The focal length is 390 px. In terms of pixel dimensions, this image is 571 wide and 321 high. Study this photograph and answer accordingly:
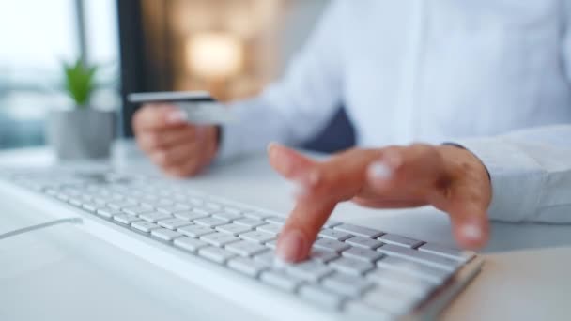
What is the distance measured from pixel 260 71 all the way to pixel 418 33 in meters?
1.95

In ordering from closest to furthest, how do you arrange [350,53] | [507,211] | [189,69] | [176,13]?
[507,211] → [350,53] → [176,13] → [189,69]

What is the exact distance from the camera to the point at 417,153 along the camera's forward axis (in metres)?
0.24

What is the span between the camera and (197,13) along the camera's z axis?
228 centimetres

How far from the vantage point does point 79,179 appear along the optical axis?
48 cm

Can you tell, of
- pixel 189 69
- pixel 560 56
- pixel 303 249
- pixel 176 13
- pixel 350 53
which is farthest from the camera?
pixel 189 69

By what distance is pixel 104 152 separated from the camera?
2.48 ft

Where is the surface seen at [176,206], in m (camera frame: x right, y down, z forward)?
(-0.10, 0.04, 0.36)

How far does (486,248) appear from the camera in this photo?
0.31m

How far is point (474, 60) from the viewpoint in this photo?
67 centimetres

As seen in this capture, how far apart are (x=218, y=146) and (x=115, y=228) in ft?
1.51

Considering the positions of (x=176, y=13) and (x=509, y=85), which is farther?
(x=176, y=13)

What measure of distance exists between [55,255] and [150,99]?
333 millimetres

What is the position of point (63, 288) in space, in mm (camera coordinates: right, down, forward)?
(-141, 81, 245)

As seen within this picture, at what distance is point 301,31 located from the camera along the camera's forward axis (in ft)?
6.53

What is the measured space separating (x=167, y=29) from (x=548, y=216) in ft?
4.96

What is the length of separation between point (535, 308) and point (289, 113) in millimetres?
850

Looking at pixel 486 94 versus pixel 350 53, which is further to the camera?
pixel 350 53

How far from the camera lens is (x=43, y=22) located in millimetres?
1124

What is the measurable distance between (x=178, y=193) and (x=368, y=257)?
0.24 metres

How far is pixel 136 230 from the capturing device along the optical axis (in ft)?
0.98

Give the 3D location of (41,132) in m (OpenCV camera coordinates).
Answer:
(-0.96, -0.11, 1.52)

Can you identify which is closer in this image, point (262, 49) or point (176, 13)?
point (176, 13)
